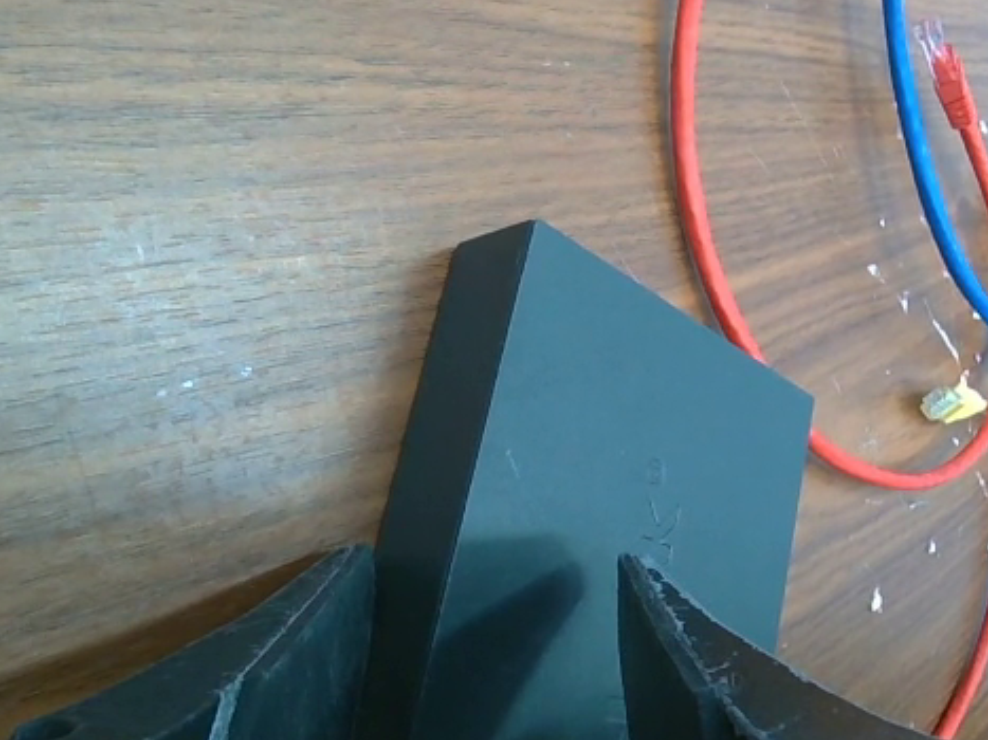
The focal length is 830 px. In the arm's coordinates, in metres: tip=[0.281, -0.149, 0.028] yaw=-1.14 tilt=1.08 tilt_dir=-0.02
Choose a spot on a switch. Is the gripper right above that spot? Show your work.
Switch: at (610, 428)
Where the gripper would land: (492, 569)
Error right in the image ≈ 0.022 m
Error up in the image ≈ 0.026 m
Image right, in the arm's axes = (cos(yaw), sin(yaw)) = (cos(-1.14), sin(-1.14)) = (0.418, -0.909)
Image up, in the arm's axes = (-sin(yaw), cos(yaw)) = (0.909, 0.418)
Move = error right × image right + error up × image up = 0.022 × (0.418, -0.909) + 0.026 × (0.909, 0.418) = (0.033, -0.009) m
Target = tip + move = (0.281, -0.149) + (0.033, -0.009) = (0.314, -0.158) m
Distance to move = √(0.033² + (-0.009)²) = 0.034 m
Lined up (within 0.02 m)? 0.034 ≥ 0.02, so no
